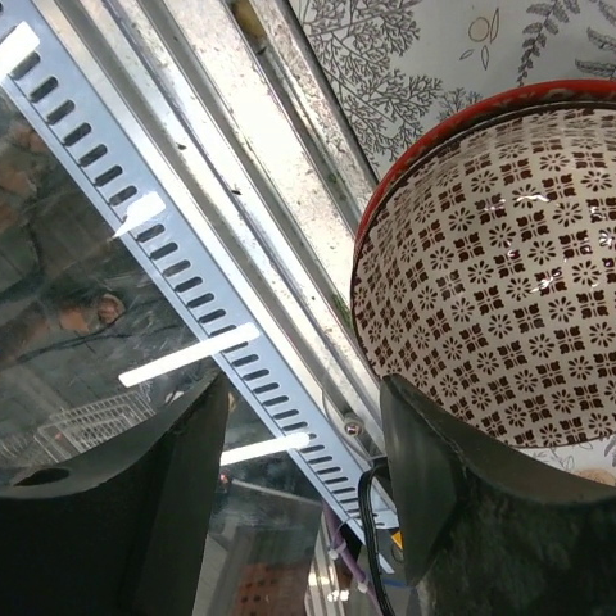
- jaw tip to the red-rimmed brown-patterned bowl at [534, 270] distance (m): 0.106
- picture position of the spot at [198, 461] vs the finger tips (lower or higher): lower
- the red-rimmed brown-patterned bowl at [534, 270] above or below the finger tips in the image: above
